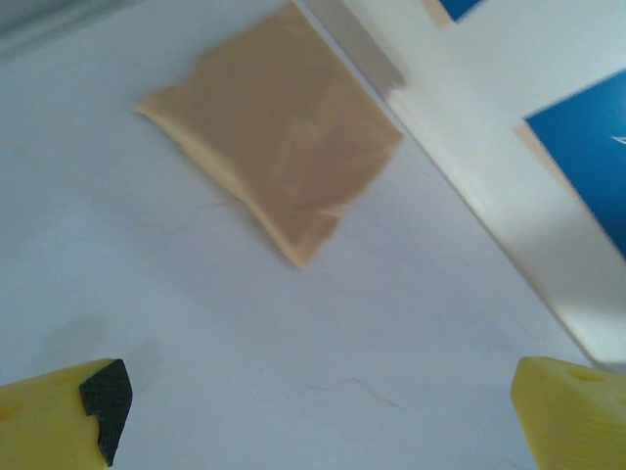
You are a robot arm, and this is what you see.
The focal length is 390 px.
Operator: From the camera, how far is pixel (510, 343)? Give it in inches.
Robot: Estimated at 20.2 inches.
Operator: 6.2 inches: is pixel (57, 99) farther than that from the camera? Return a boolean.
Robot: True
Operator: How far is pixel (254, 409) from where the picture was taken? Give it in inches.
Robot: 12.8 inches from the camera.
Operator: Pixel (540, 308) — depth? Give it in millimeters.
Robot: The depth is 565 millimeters.
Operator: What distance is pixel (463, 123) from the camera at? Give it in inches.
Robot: Pixel (463, 123) sits about 18.0 inches away.
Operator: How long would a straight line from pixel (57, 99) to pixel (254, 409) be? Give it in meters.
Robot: Best guess: 0.298 meters.
